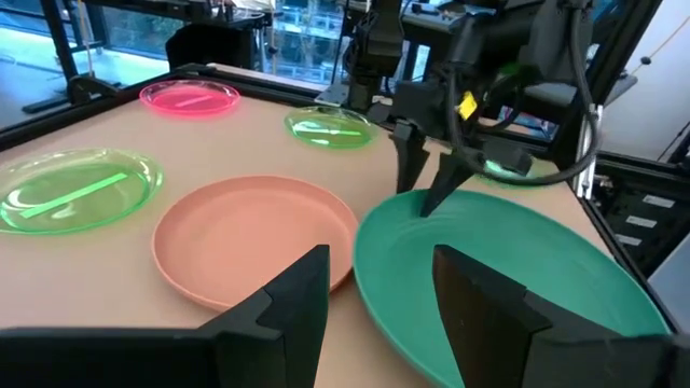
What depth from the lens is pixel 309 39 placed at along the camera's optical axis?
3086mm

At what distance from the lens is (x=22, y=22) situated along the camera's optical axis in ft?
10.440

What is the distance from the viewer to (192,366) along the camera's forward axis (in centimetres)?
3.5

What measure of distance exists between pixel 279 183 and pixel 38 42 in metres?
4.288

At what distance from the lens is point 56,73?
2.923 m

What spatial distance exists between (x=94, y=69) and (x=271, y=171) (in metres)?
3.375

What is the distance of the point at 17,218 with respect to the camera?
1.073 ft

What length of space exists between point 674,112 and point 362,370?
3.473 meters

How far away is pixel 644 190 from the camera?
0.591 m

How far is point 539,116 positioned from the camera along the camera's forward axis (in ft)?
2.704

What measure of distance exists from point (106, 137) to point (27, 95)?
2.925m

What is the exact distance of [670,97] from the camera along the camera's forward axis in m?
2.554

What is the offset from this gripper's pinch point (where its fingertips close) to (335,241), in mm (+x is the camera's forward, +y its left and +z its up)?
(252, 23, -27)

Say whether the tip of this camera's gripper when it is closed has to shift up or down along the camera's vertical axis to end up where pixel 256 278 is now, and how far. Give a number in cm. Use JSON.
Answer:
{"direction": "down", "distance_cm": 5.2}

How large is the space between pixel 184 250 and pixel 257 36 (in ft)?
6.936

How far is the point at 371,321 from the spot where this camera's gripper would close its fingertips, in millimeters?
197

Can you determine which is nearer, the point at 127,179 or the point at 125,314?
the point at 125,314

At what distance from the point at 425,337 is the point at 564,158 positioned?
18.74 inches

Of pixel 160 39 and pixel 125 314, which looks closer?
pixel 125 314

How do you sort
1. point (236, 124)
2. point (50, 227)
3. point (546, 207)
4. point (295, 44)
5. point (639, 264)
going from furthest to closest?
point (295, 44) → point (639, 264) → point (236, 124) → point (546, 207) → point (50, 227)

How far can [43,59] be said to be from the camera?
3065 mm

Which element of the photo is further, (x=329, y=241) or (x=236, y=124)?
(x=236, y=124)

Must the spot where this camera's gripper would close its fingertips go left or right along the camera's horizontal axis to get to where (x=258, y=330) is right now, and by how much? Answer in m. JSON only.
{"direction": "left", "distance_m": 0.025}

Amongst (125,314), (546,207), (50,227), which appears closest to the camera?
(125,314)

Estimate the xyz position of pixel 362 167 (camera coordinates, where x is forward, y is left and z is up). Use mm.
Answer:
(503, -21, 43)

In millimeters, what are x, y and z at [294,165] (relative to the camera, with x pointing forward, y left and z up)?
(480, 73, 44)

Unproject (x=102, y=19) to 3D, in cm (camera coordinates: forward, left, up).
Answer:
(322.1, 228.8, 166.0)
